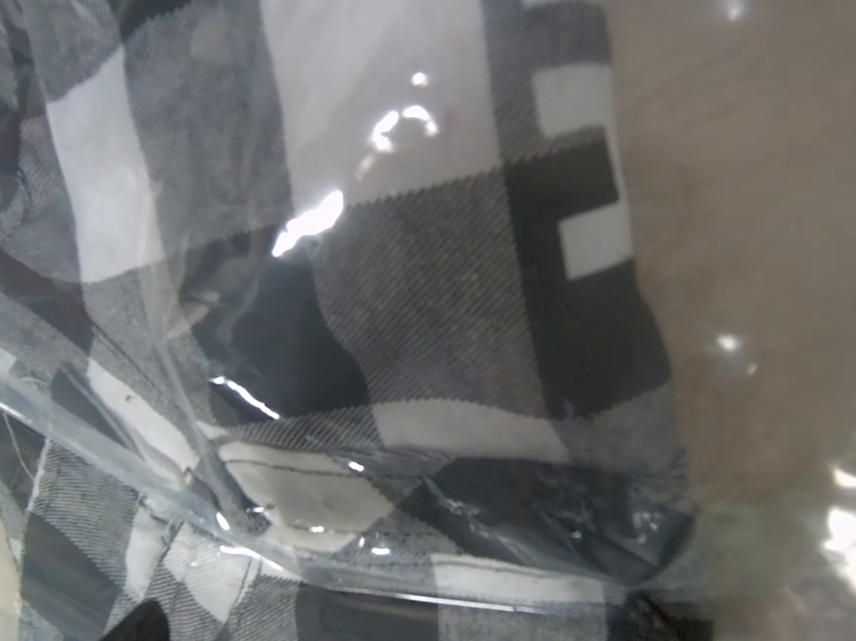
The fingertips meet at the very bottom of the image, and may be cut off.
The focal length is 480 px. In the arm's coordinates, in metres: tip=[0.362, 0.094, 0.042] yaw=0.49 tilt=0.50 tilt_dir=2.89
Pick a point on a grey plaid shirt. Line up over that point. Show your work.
Grey plaid shirt: at (419, 314)
Where the gripper would land: (421, 593)
Gap right in the picture ≈ 0.004 m
Gap up in the picture ≈ 0.060 m
Picture right, in the arm's axes = (cos(yaw), sin(yaw)) = (cos(0.49), sin(0.49)) = (0.882, 0.471)
Picture up, in the arm's axes = (-sin(yaw), cos(yaw)) = (-0.471, 0.882)
Move = gap right × picture right + gap up × picture up = 0.004 × (0.882, 0.471) + 0.060 × (-0.471, 0.882) = (-0.025, 0.055) m
Goal = tip + move = (0.362, 0.094) + (-0.025, 0.055) = (0.337, 0.149) m
Length of the move = √((-0.025)² + 0.055²) = 0.060 m
Lined up already (within 0.02 m)? 0.060 ≥ 0.02, so no
